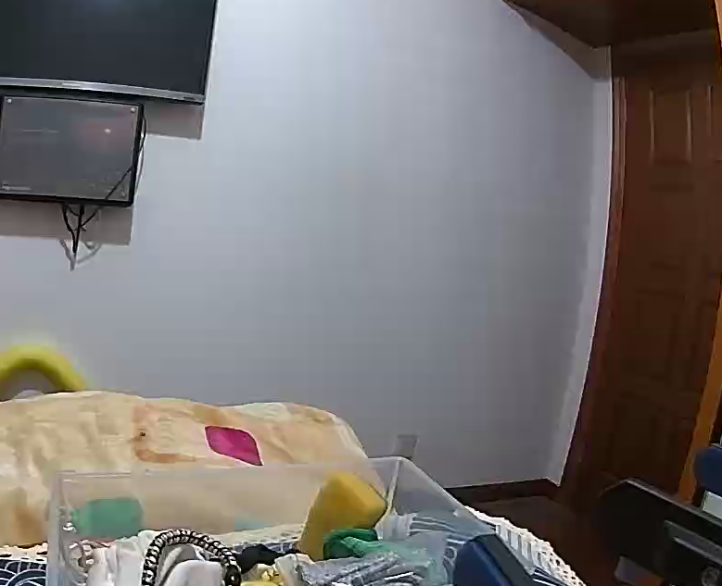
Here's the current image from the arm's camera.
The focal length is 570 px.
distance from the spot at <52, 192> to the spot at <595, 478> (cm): 224
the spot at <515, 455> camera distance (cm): 233
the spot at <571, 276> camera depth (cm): 235
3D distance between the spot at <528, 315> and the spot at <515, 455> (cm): 60
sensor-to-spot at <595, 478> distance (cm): 218
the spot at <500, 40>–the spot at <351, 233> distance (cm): 105
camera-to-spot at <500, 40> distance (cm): 206
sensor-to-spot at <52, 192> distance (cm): 130
